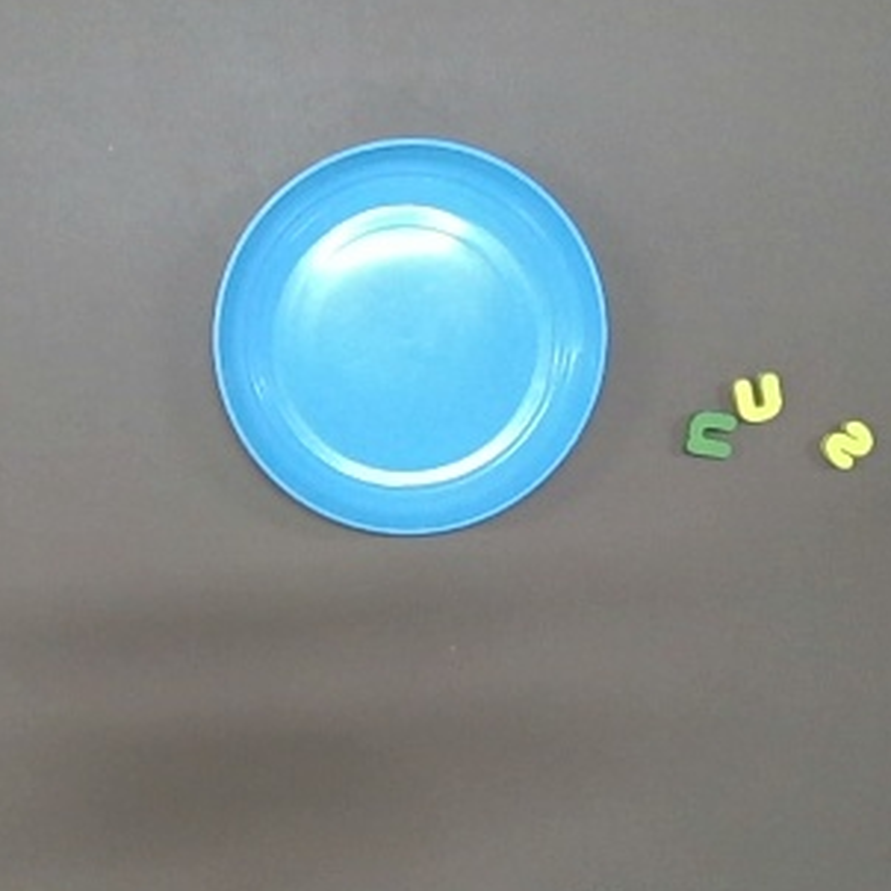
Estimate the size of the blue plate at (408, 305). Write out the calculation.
True size ≈ 19.6 cm
Opposite edges: (226, 398), (598, 274)
Size in pixels = √((598 − 226)² + (398 − 274)²) = 392 px
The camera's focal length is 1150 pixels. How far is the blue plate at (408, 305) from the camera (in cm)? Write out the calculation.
Depth = focal length × true size ÷ size in pixels = 1150 × 19.6 ÷ 392 = 57.5 cm
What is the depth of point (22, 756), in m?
0.63
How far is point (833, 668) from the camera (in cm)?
62.6
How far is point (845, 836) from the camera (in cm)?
64.1
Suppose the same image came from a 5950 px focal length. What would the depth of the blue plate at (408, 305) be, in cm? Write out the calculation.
Depth = focal length × true size ÷ size in pixels = 5950 × 19.6 ÷ 392 = 297.5 cm
